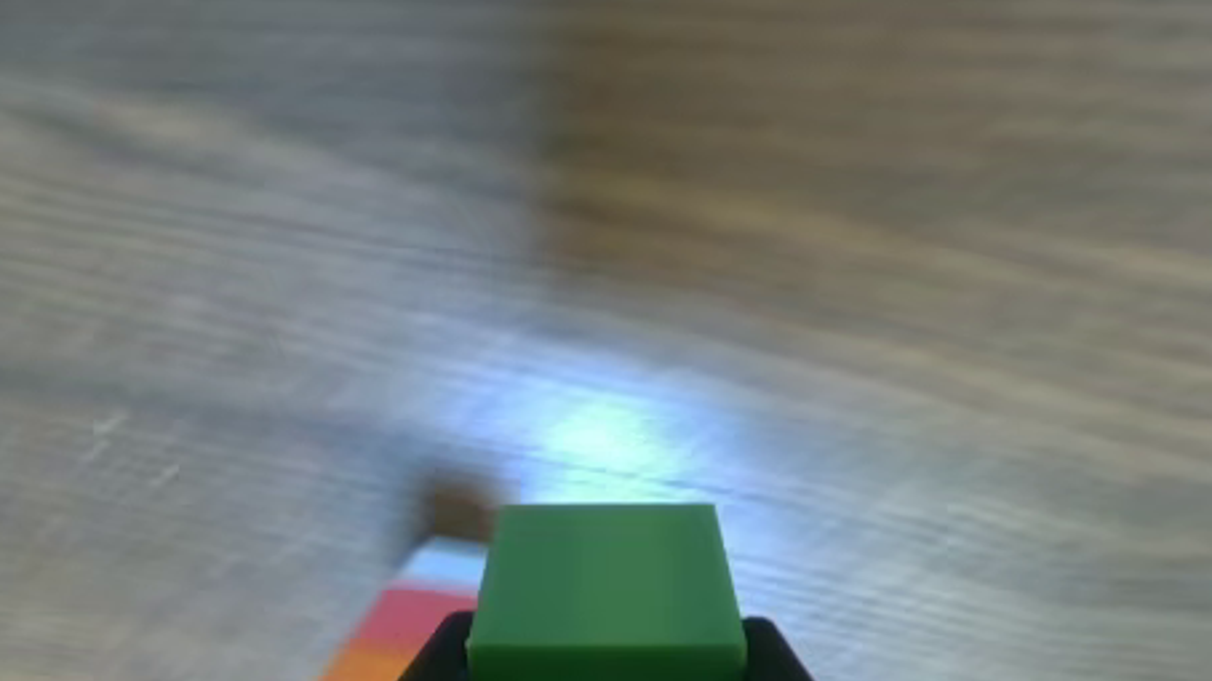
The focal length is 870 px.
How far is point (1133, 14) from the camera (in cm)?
19.3
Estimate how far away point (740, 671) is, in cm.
8.3
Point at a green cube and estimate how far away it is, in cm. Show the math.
Location: (610, 652)
Opposite edges: (471, 674), (740, 674)
Span in pixels = 740 - 471 = 269 px
Physical span: about 2.5 cm
Distance = focal length * physical span / span in pixels = 870 * 2.5 / 269 = 8.1 cm
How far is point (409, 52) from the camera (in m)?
0.204
